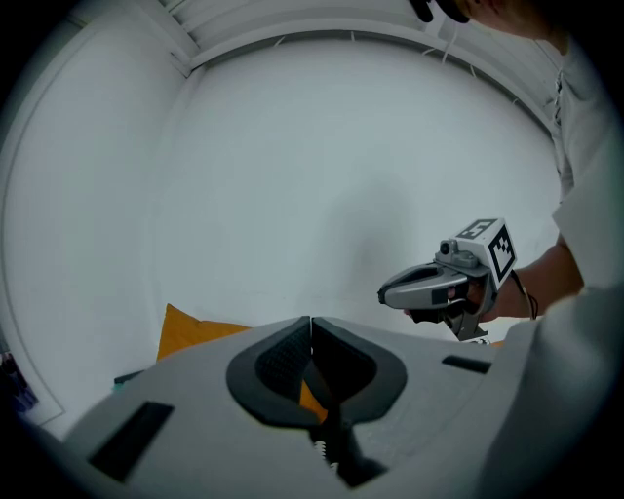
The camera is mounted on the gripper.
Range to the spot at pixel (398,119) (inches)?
21.4 inches
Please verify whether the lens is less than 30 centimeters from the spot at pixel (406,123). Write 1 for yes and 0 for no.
0
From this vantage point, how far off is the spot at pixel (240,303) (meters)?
0.659 meters
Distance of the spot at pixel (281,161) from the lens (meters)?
0.625 meters
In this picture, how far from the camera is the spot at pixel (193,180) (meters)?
0.692 meters
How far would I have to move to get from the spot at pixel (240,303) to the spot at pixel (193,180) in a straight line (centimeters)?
74.8 centimeters
